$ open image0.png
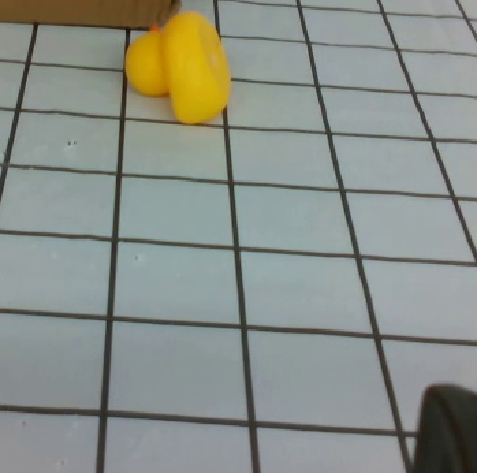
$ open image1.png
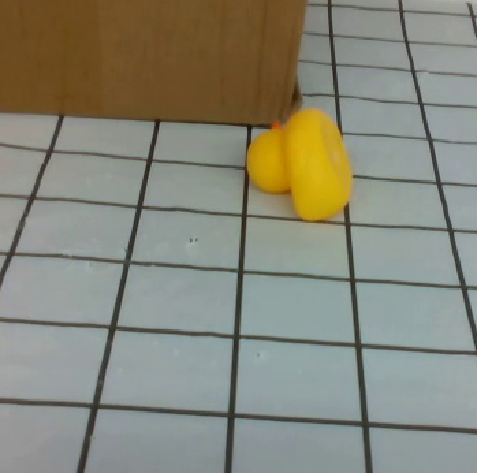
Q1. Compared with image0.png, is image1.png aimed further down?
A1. no

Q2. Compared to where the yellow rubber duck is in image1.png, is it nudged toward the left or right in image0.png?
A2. left

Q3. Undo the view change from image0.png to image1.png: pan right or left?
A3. right

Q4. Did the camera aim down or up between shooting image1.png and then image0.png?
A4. down

